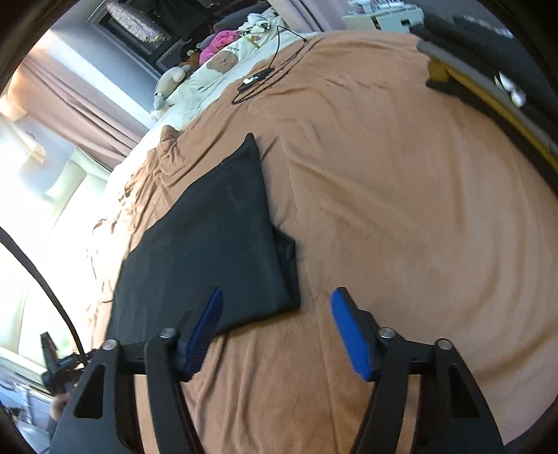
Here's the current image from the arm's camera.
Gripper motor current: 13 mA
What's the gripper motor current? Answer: The gripper motor current is 13 mA.
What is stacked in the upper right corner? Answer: Folded dark fabric
Farther one, the point at (457, 285) or the point at (332, 81)? Answer: point at (332, 81)
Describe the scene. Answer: A dark, partly folded piece of clothing lies on a large brown sheet, with black and blue gripper fingers reaching in from the bottom. A stack of folded dark fabric sits at the upper right. Soft toys and a black cable are near the top, and pale curtains hang at the upper left.
Can you tell how far the point near (223, 66) is from the camera (metres)? Answer: 1.137
Where along the depth axis is the point at (297, 353), counting from the camera (metres)? Answer: 0.174
